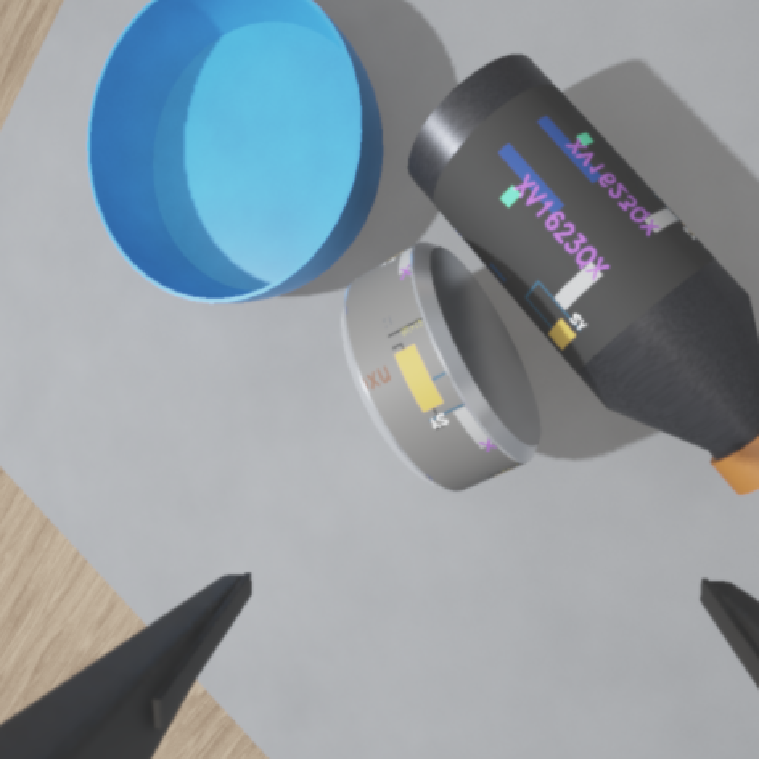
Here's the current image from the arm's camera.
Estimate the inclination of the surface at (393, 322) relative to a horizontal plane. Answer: Around 20°
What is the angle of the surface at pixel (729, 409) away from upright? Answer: Around 62°
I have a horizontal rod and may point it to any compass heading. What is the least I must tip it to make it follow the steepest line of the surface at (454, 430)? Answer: Around 31°
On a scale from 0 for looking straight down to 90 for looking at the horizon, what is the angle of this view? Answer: Around 25°
